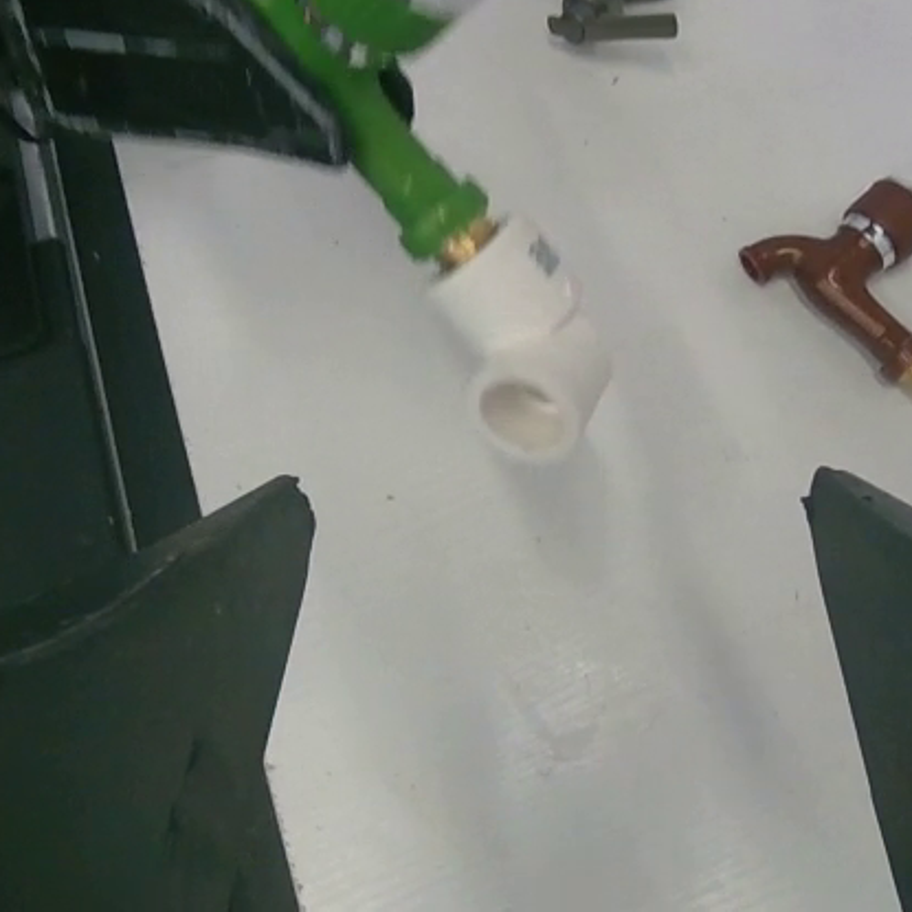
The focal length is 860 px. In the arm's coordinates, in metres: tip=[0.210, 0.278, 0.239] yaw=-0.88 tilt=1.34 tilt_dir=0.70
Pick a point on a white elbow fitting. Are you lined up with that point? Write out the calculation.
White elbow fitting: at (510, 297)
Going straight down, the gripper lands at: (581, 679)
Offset right in the picture ≈ -0.015 m
Offset up in the picture ≈ 0.070 m
Picture right, in the arm's axes = (cos(yaw), sin(yaw)) = (cos(-0.88), sin(-0.88)) = (0.637, -0.771)
Picture up, in the arm's axes = (-sin(yaw), cos(yaw)) = (0.771, 0.637)
Move = offset right × picture right + offset up × picture up = -0.015 × (0.637, -0.771) + 0.070 × (0.771, 0.637) = (0.044, 0.056) m
New position = tip + move = (0.210, 0.278) + (0.044, 0.056) = (0.254, 0.334) m
Distance to move = √(0.044² + 0.056²) = 0.071 m
Lined up (within 0.02 m)? 0.071 ≥ 0.02, so no
